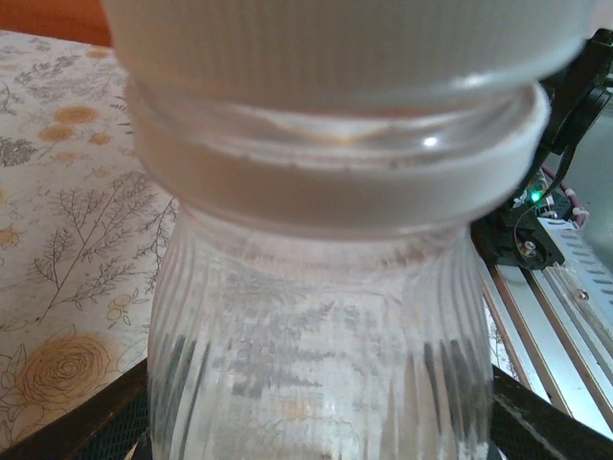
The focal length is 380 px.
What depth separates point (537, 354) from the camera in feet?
0.805

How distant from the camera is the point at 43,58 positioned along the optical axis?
1.526ft

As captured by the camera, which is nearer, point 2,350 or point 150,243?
point 2,350

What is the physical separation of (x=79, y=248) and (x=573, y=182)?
1.665ft

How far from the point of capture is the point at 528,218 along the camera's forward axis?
0.336 m

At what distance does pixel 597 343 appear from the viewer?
0.842 feet

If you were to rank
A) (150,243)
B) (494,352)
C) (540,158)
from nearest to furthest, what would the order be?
(494,352), (150,243), (540,158)

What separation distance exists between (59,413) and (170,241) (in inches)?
4.90

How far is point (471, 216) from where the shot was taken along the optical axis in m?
0.337

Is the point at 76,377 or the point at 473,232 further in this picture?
the point at 473,232

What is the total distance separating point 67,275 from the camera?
0.772 ft

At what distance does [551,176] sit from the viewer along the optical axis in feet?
1.244

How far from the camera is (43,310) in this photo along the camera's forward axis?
8.47 inches

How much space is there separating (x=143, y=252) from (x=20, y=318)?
0.254 feet

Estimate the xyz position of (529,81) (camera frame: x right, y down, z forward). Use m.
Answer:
(0.172, -0.114, 0.287)

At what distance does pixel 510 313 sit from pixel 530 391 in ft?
0.772

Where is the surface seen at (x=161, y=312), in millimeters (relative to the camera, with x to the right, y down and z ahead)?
(-88, 51, 226)
